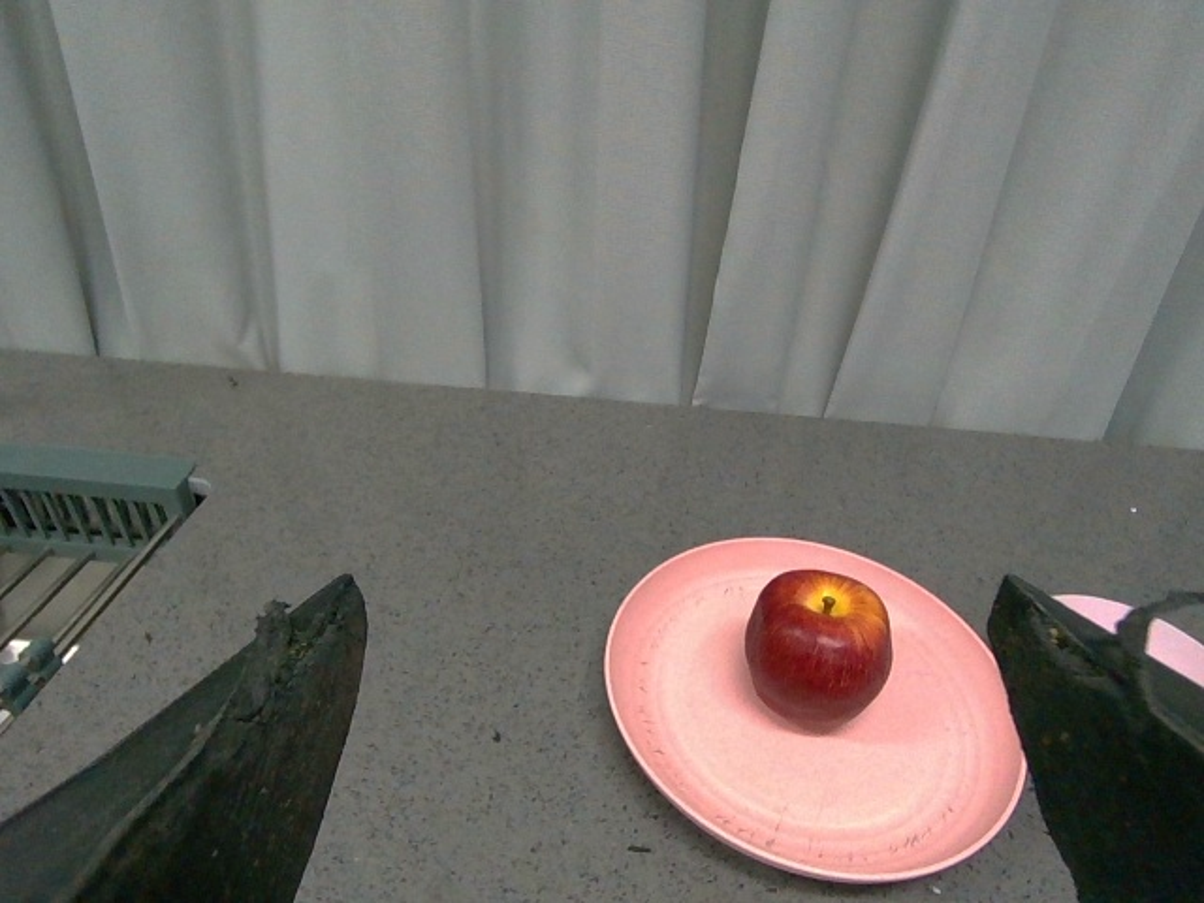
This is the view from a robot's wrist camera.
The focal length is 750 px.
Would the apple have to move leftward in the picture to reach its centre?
yes
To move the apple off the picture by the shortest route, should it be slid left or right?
right
